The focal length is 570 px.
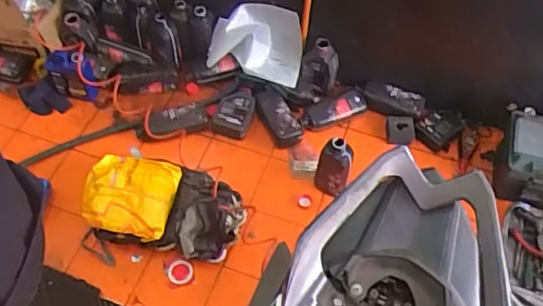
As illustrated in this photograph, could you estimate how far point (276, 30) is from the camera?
1778mm

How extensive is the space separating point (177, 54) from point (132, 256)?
669 millimetres

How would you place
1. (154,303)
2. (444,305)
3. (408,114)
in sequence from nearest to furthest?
(444,305) < (154,303) < (408,114)

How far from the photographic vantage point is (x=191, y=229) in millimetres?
1472

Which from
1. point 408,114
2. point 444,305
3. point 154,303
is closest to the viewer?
point 444,305

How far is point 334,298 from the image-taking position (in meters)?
0.785

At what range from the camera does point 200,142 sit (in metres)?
1.738

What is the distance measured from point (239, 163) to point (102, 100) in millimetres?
473

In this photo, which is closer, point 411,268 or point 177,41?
point 411,268

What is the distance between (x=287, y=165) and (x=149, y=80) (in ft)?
1.761

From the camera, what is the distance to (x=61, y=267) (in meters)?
1.488

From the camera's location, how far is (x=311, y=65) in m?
1.805

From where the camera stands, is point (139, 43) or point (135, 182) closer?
point (135, 182)

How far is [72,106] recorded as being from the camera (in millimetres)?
1799

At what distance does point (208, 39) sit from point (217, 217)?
624 millimetres

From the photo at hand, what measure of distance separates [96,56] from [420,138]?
1063mm

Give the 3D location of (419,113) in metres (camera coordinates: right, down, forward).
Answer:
(0.454, -0.122, 1.735)

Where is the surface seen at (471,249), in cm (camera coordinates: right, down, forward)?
(28.0, 13.4, 79.2)

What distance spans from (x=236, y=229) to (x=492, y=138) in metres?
0.840

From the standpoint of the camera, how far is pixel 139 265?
1532 millimetres

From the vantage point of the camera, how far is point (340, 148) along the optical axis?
1507 millimetres

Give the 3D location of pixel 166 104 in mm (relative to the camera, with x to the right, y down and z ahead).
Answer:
(-346, -158, 1859)
